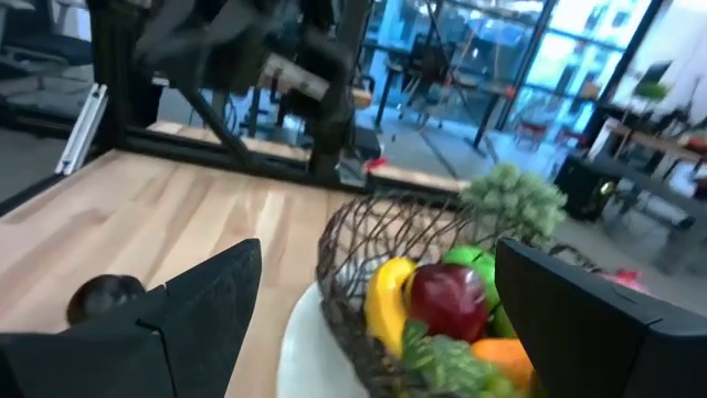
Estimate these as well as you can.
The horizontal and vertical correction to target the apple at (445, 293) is 7.3 cm right and 13.5 cm down.
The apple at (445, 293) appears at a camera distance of 31.6 cm.
